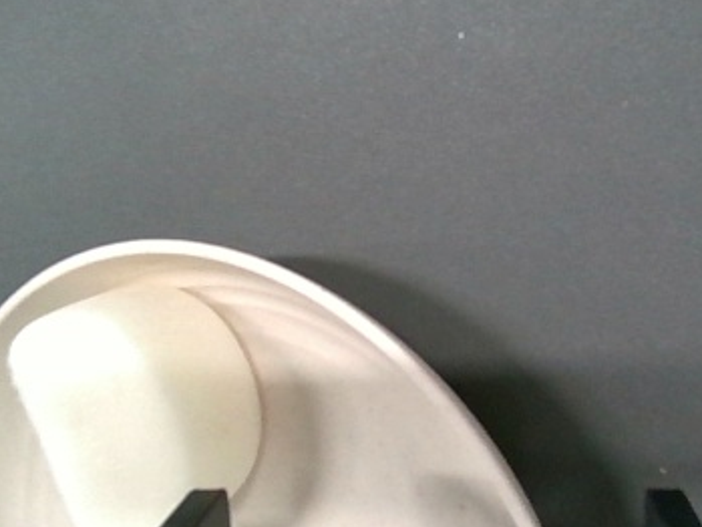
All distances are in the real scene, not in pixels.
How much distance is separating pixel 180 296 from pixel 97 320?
0.069ft

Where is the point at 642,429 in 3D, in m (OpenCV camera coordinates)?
(0.064, 0.037, 0.165)

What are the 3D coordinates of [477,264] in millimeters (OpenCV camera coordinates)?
(30, 0, 179)

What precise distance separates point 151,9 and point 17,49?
0.172 feet

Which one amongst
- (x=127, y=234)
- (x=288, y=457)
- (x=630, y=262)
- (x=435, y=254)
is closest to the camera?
(x=630, y=262)

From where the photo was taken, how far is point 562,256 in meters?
0.168

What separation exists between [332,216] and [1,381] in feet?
0.365

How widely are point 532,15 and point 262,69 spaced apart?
72 millimetres

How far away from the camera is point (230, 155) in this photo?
0.211 meters

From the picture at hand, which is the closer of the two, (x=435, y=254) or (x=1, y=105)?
(x=435, y=254)

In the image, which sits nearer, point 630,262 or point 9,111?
point 630,262

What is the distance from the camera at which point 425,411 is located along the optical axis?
18.0 centimetres

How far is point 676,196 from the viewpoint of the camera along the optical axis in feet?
0.504

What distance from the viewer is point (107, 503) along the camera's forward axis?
0.191m

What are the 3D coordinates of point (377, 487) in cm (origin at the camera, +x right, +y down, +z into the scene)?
(0.7, 5.6, 19.7)

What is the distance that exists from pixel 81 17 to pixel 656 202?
166 mm

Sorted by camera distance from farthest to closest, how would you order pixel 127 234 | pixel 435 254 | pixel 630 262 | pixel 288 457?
pixel 127 234
pixel 288 457
pixel 435 254
pixel 630 262

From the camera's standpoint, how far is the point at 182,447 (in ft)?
0.639

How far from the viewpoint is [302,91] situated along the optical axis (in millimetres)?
196

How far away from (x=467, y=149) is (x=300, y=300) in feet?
0.171

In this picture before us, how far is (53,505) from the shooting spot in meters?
0.254

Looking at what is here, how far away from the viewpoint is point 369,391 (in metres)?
0.191

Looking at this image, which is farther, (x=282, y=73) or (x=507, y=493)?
(x=282, y=73)
